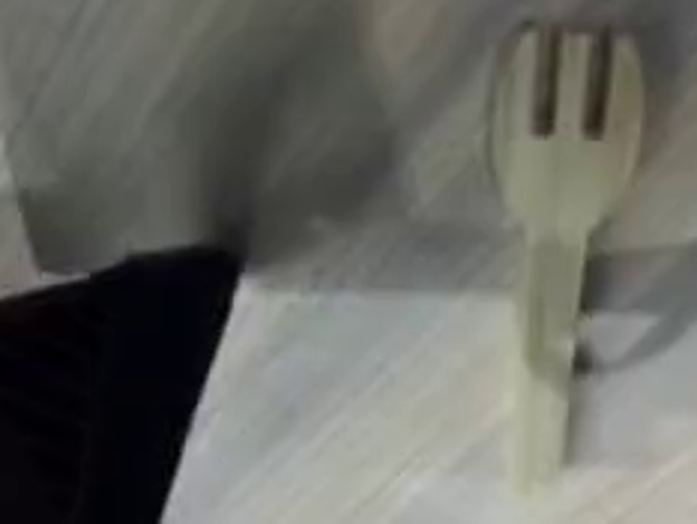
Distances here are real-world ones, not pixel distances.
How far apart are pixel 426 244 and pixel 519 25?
47 mm

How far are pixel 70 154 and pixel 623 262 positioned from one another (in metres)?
0.102

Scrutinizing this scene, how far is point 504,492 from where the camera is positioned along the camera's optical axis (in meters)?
0.246

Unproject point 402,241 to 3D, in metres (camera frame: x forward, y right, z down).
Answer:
(0.203, 0.010, -0.004)

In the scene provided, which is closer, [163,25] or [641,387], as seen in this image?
[163,25]

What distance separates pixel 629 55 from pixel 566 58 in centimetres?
1.0

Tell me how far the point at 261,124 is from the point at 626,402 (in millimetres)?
98

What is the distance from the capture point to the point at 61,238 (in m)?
0.208

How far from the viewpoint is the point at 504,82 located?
0.180 m

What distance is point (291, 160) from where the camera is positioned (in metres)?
0.194

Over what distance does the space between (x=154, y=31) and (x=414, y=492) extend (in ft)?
0.398

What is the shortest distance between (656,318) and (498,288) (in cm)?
3.2

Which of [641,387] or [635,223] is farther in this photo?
[641,387]

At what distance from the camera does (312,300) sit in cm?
21.4

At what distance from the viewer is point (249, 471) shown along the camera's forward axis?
0.246m

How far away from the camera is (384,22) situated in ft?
0.577

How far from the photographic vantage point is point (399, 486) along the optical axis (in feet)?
0.809

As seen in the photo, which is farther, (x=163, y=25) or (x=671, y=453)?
(x=671, y=453)

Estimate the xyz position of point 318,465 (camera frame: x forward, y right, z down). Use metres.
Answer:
(0.244, -0.006, 0.045)

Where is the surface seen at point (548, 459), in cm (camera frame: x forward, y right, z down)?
(23.7, 4.4, 4.3)

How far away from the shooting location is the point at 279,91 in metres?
0.185
